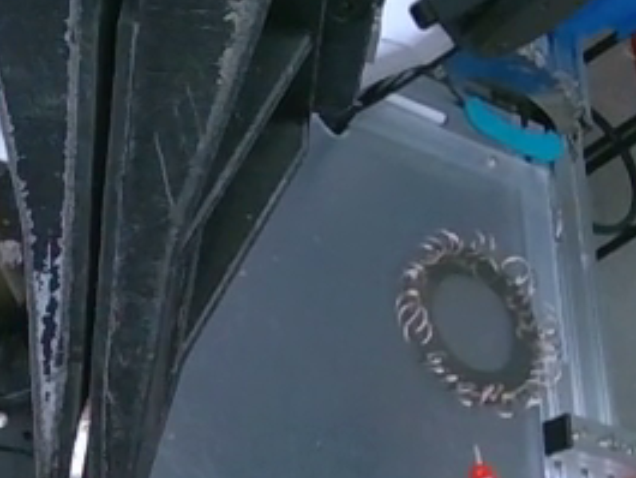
depth from camera for the spot at (130, 277)
Reply in plain English. -> The depth is 0.133 metres.
What's the distance to the spot at (445, 356) from the camera position? Reply in plain English. -> It's 0.856 metres away.
Please report the distance between the lens and the spot at (85, 226). Reply in plain English. -> 0.133 metres, roughly.
Depth reading at the spot at (169, 174)? Reply in plain English. -> The spot at (169, 174) sits about 0.131 metres away.
